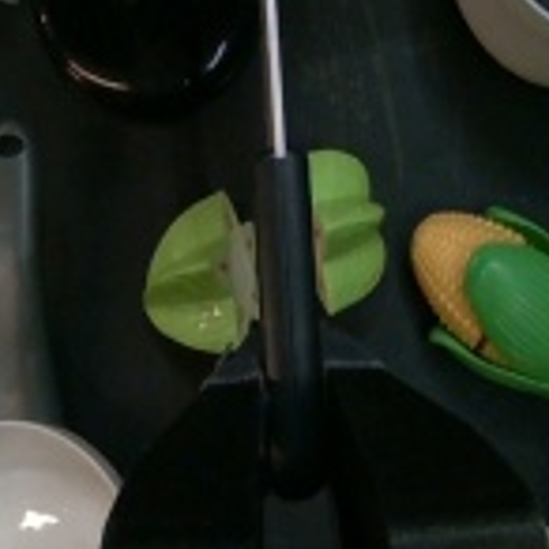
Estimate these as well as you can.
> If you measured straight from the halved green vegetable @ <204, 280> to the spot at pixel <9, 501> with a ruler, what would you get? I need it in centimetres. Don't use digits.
eleven centimetres
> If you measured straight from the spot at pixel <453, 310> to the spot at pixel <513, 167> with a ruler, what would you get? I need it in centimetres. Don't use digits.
seven centimetres
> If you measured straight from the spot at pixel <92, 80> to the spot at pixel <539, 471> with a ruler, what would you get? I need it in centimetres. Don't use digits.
twenty-three centimetres
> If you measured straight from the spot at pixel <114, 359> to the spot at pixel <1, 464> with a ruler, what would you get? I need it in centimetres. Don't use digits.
six centimetres
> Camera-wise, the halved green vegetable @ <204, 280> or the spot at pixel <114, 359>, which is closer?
the halved green vegetable @ <204, 280>
